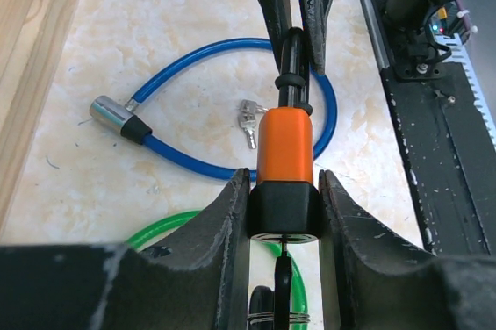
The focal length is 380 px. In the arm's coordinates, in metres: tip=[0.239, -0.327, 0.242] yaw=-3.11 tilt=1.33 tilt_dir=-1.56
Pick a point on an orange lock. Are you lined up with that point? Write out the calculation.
Orange lock: pixel (286, 139)
Spot straight below the gripper: (286, 180)
Gap right in the image: about -0.003 m
Gap up in the image: about 0.003 m
Image right, in the arm's axes = (cos(yaw), sin(yaw)) = (cos(-3.11), sin(-3.11)) = (-1.000, -0.032)
Image up, in the arm's axes = (-sin(yaw), cos(yaw)) = (0.032, -1.000)
Move = gap right * image right + gap up * image up = -0.003 * (-1.000, -0.032) + 0.003 * (0.032, -1.000) = (0.003, -0.003) m
Target = tip + move = (0.239, -0.327) + (0.003, -0.003) = (0.242, -0.330) m
Distance to move = sqrt(0.003^2 + (-0.003)^2) = 0.004 m
Lined up (within 0.02 m)? 0.004 < 0.02, so yes
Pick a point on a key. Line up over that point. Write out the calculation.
Key: pixel (248, 120)
Spot straight below the gripper: (286, 180)
Gap right in the image: about -0.021 m
Gap up in the image: about 0.146 m
Image right, in the arm's axes = (cos(yaw), sin(yaw)) = (cos(-3.11), sin(-3.11)) = (-1.000, -0.032)
Image up, in the arm's axes = (-sin(yaw), cos(yaw)) = (0.032, -1.000)
Move = gap right * image right + gap up * image up = -0.021 * (-1.000, -0.032) + 0.146 * (0.032, -1.000) = (0.026, -0.145) m
Target = tip + move = (0.239, -0.327) + (0.026, -0.145) = (0.265, -0.472) m
Distance to move = sqrt(0.026^2 + (-0.145)^2) = 0.147 m
Lined up before the move (within 0.02 m)? 0.147 >= 0.02, so no
